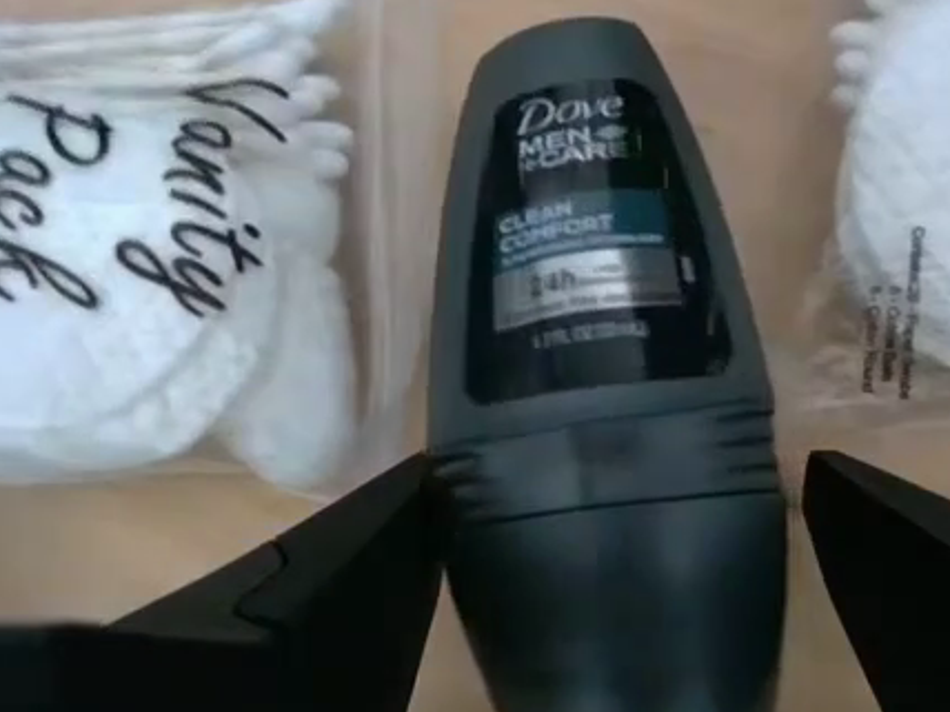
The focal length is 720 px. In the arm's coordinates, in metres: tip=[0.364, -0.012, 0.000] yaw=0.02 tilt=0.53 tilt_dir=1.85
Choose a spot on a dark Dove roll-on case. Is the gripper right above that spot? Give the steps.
Dark Dove roll-on case: pixel (607, 338)
Spot straight below the gripper: (633, 488)
Gap right in the image ≈ -0.002 m
Gap up in the image ≈ 0.019 m
Image right, in the arm's axes = (cos(yaw), sin(yaw)) = (cos(0.02), sin(0.02)) = (1.000, 0.020)
Image up, in the arm's axes = (-sin(yaw), cos(yaw)) = (-0.020, 1.000)
Move = gap right * image right + gap up * image up = -0.002 * (1.000, 0.020) + 0.019 * (-0.020, 1.000) = (-0.002, 0.019) m
New position = tip + move = (0.364, -0.012) + (-0.002, 0.019) = (0.362, 0.007) m
Length of the move = sqrt((-0.002)^2 + 0.019^2) = 0.019 m
Lined up (within 0.02 m)? 0.019 < 0.02, so yes
